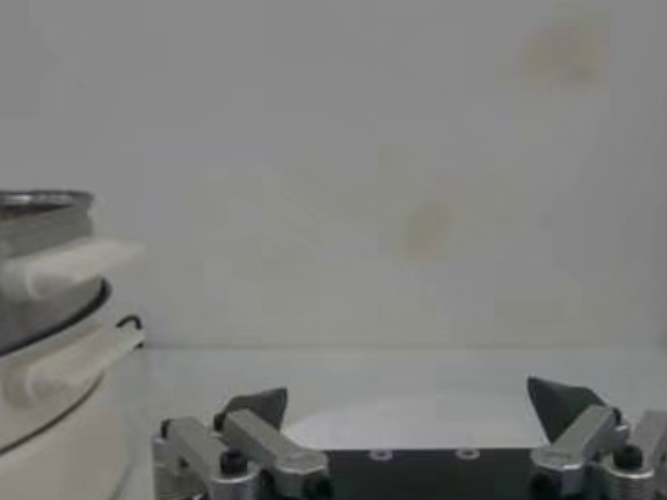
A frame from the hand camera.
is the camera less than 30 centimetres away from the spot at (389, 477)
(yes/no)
Yes

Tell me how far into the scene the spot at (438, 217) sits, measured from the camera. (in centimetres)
67 centimetres

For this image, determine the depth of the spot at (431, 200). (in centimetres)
67 centimetres

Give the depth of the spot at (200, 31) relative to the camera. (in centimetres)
66 centimetres

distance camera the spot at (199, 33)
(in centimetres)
66 centimetres

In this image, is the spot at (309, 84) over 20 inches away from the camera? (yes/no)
Yes

